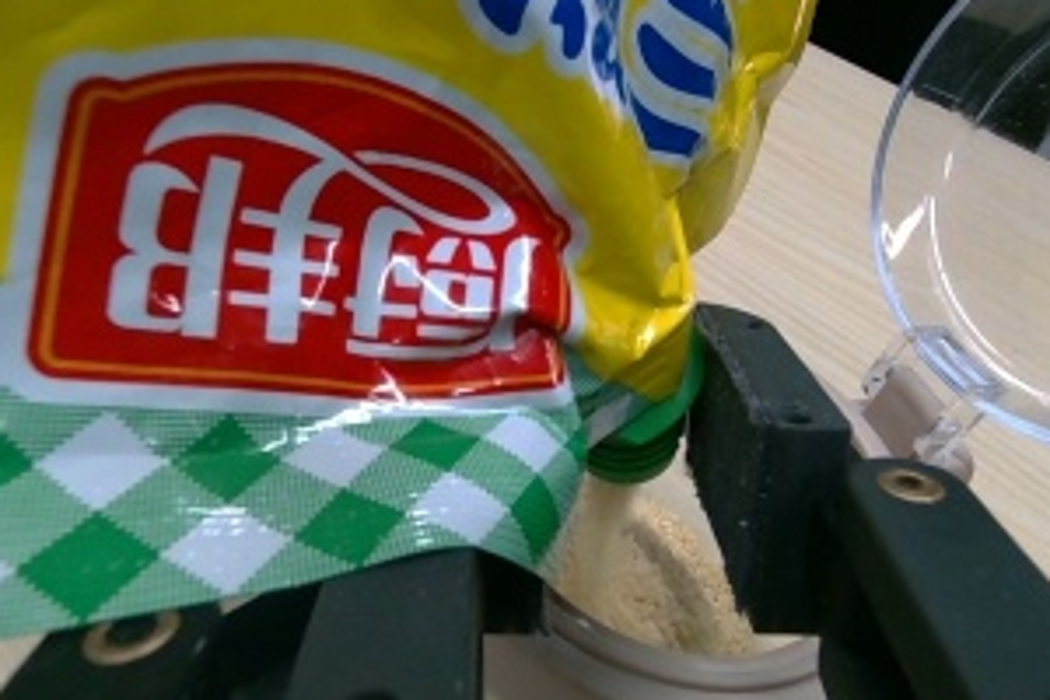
1. I need the length of the red label. Reply in plain English.
The true length of the red label, not its pixel size, is 4 cm.
2. Along the viewing direction, how far away is the red label? Reply in plain English.
The picture puts the red label at a depth of 6 cm.
3. width of the red label? Reply in plain English.
To fit around the red label, the fingers should spread 3 cm.
